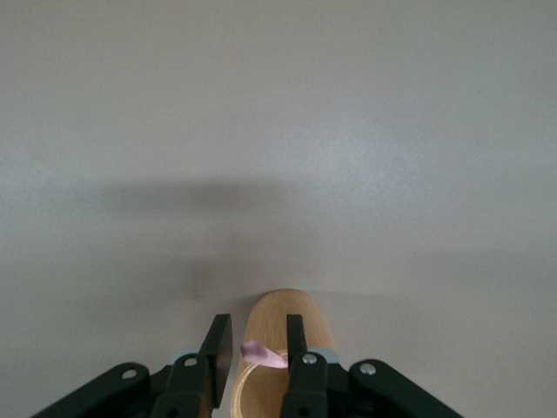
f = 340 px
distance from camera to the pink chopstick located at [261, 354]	21.8cm.
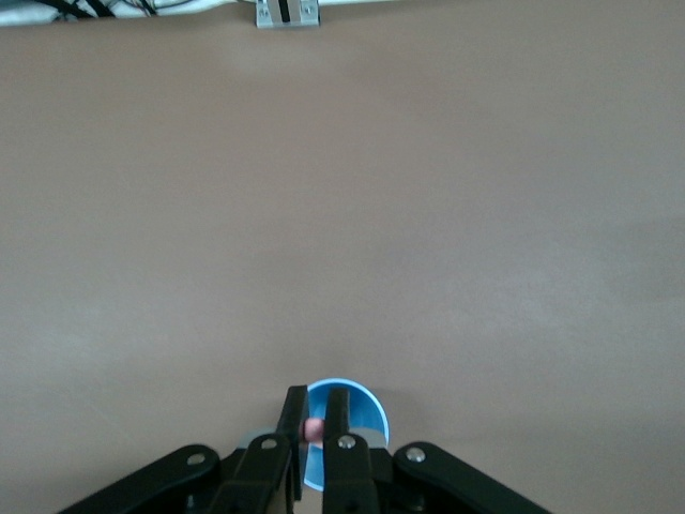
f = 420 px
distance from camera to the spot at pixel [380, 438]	19.6cm.
